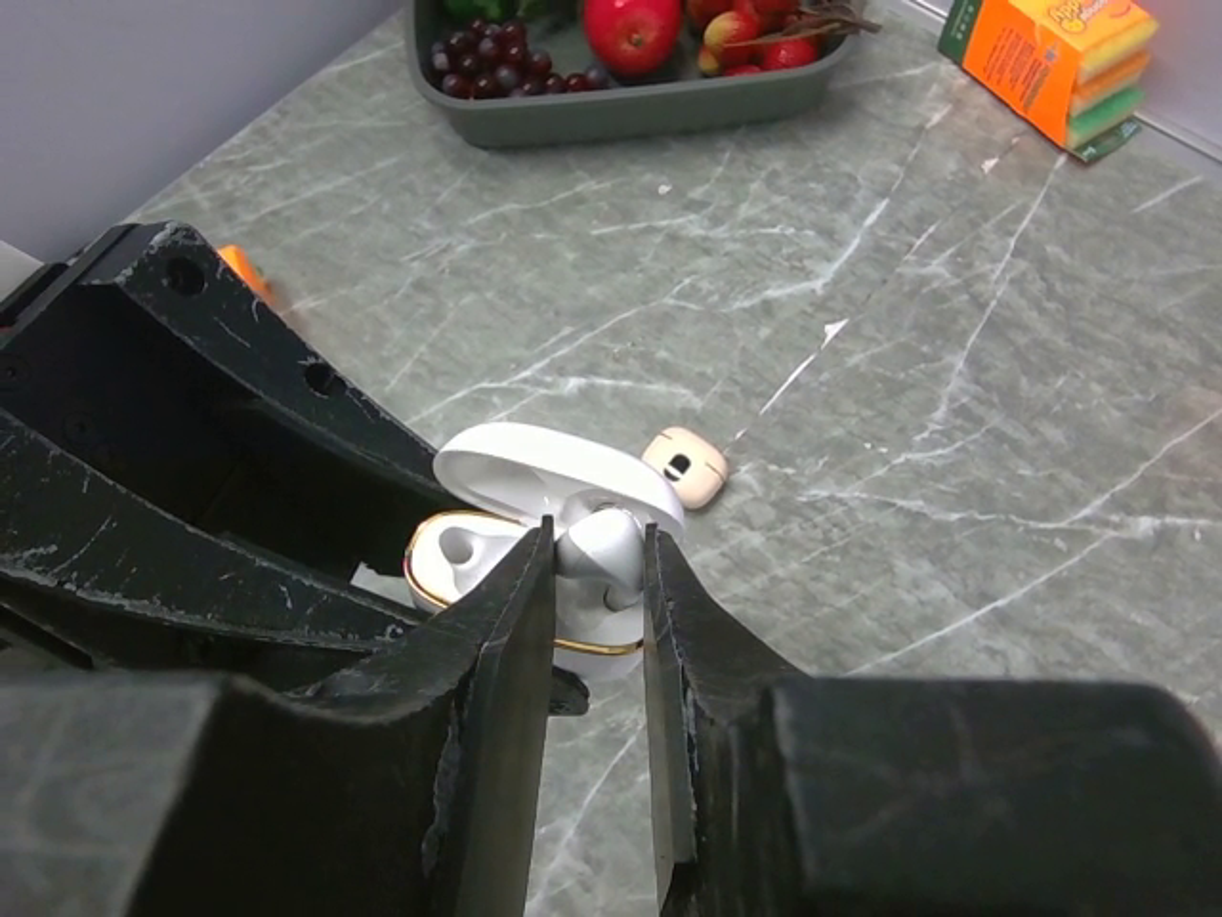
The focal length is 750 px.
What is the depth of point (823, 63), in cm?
54.5
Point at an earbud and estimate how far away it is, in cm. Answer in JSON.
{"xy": [608, 535], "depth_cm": 13.4}
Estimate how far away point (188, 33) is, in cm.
60.1
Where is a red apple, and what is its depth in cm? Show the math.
Location: (631, 33)
Opposite edges: (587, 38), (676, 38)
Apparent size = 676 - 587 = 89 px
Real size: about 7.1 cm
Depth = focal length * real size / apparent size = 750 * 7.1 / 89 = 59.8 cm
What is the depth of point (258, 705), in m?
0.03
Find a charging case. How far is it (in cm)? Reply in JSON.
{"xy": [524, 472], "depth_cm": 15.0}
